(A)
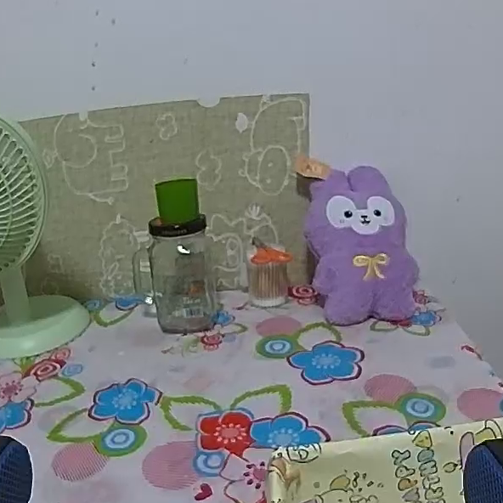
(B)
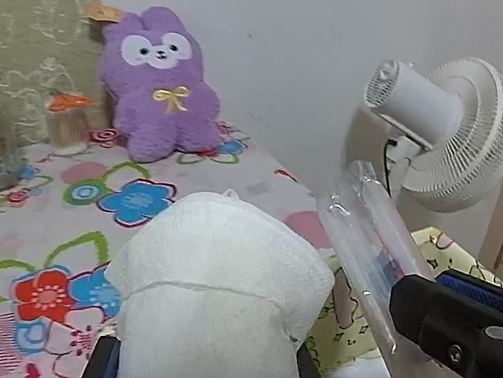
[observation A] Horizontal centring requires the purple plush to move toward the left.
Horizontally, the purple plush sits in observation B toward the left.
